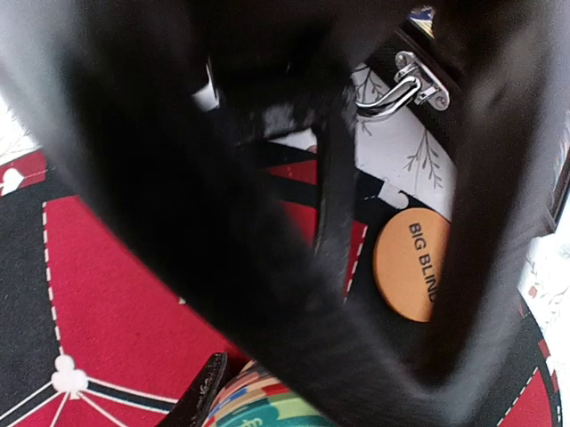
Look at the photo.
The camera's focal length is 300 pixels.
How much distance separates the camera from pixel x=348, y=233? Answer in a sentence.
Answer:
The depth is 0.095 m.
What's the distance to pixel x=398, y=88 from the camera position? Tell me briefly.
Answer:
0.125 m, roughly.
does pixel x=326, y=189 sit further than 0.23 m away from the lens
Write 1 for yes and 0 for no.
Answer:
0
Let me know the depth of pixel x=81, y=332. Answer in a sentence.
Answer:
That's 0.087 m.
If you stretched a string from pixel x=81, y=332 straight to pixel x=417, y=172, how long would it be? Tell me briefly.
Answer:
About 0.161 m, straight-line.
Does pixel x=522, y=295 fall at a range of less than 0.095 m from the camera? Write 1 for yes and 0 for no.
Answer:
0
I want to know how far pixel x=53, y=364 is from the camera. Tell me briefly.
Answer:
0.081 m, roughly.
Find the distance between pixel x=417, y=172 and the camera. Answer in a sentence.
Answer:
It's about 0.138 m away.
